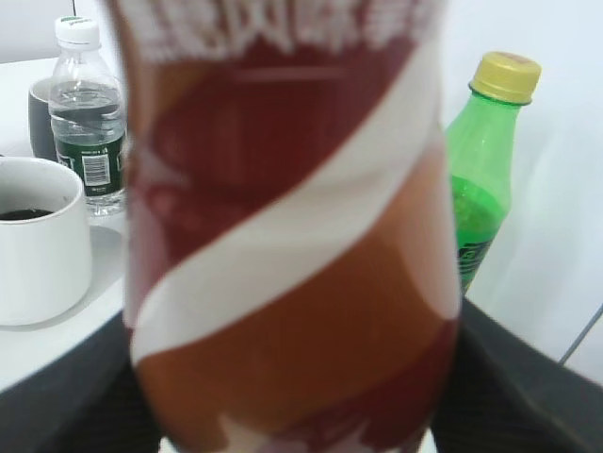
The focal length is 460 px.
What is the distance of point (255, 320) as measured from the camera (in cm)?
6.2

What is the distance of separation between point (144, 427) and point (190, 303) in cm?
4.1

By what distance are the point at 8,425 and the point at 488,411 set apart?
0.227ft

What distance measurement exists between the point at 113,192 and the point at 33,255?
0.481 ft

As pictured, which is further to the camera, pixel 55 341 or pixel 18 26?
pixel 18 26

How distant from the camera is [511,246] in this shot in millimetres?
349

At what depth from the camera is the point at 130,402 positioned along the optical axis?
3.28 inches

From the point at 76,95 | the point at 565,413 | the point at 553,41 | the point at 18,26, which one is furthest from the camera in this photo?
the point at 18,26

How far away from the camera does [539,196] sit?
31.9 centimetres

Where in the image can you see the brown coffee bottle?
[287, 237]

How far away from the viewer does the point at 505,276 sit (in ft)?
1.187

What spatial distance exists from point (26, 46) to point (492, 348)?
88.3cm

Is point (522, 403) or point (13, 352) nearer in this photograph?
point (522, 403)

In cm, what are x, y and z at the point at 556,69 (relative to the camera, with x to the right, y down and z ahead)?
(15.4, -8.5, 28.4)

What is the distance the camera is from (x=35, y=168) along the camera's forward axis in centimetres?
37.7

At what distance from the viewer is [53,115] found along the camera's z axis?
16.25 inches

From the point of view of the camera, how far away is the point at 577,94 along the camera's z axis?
0.921 feet

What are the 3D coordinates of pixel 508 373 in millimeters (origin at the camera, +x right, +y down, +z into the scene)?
(32, 26, 73)
